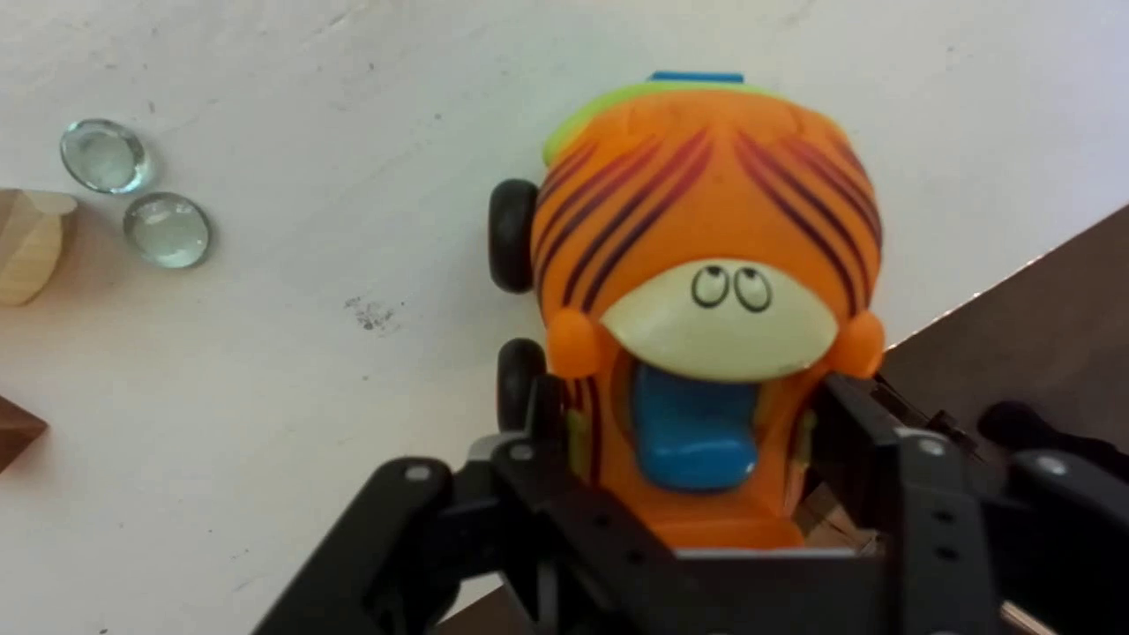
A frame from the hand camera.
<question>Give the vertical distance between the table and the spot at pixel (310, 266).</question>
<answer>0 millimetres</answer>
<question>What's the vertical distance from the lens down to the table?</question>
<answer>189 millimetres</answer>
